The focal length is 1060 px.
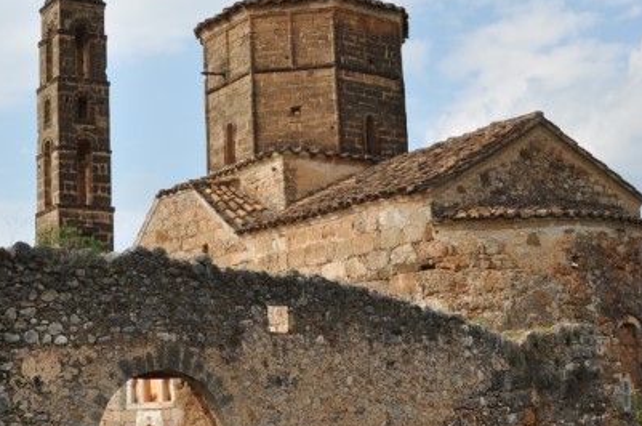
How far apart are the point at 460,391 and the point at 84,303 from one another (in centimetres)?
437

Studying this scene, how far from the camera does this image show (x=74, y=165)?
19753 millimetres

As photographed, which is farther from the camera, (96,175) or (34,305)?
(96,175)

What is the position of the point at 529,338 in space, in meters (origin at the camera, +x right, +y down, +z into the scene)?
(2.27, 1.37, 11.57)

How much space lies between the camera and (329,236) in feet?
47.6

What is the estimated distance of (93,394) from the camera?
322 inches

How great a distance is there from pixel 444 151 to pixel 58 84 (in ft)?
27.5

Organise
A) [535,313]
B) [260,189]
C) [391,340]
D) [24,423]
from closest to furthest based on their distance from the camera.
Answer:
[24,423] → [391,340] → [535,313] → [260,189]

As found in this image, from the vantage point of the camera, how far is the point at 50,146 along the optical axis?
19986 mm

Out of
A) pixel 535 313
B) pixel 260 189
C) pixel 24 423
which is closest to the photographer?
pixel 24 423

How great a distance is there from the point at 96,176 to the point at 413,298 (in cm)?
873

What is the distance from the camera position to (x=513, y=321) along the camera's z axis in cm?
1273

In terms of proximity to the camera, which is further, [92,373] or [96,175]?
[96,175]

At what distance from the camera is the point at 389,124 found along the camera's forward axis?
18.5 meters

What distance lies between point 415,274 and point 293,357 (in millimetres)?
3987

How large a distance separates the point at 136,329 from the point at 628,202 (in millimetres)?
8820

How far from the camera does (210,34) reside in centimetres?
1914

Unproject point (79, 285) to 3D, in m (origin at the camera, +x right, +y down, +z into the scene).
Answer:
(-1.88, 0.57, 8.25)

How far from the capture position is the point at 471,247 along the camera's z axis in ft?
42.6

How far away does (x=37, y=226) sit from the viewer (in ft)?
65.1

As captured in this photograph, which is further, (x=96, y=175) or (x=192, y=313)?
(x=96, y=175)

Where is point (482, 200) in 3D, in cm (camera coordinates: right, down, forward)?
(205, -15, 1351)

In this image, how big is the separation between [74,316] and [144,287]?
0.67m
